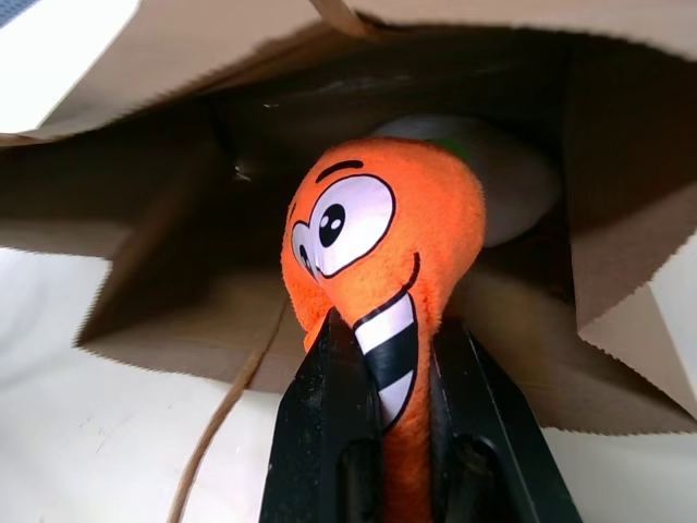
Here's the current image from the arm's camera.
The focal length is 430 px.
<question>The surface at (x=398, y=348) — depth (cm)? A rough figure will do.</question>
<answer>7cm.</answer>
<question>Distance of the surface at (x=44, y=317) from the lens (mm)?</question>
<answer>248mm.</answer>
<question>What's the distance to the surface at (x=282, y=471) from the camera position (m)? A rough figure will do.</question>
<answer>0.06m.</answer>
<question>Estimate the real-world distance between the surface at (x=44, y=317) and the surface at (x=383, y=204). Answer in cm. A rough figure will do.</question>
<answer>25cm.</answer>
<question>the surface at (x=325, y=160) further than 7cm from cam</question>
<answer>Yes.</answer>
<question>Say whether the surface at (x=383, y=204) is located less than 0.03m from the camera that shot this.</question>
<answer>No.</answer>
